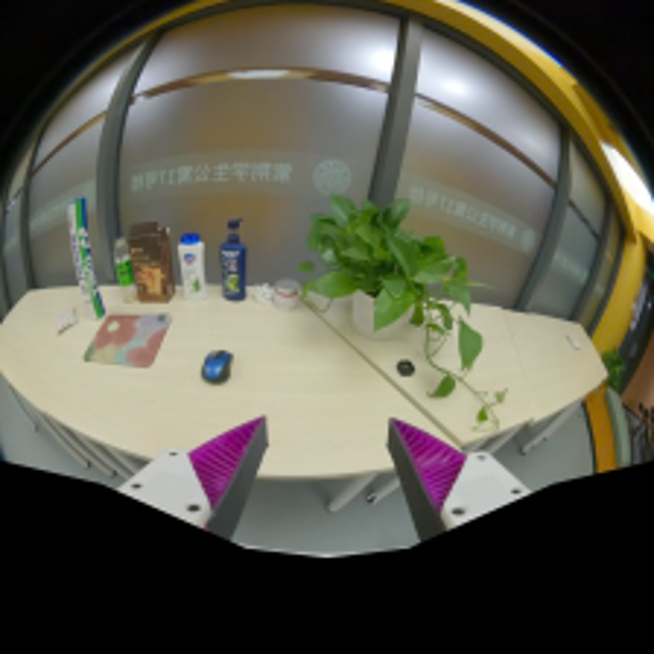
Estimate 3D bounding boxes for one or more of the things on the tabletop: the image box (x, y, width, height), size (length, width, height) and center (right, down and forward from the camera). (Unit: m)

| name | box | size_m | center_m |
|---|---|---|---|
| blue computer mouse | [201, 350, 33, 32] | [0.077, 0.055, 0.037] | [-0.229, 0.084, 0.499] |

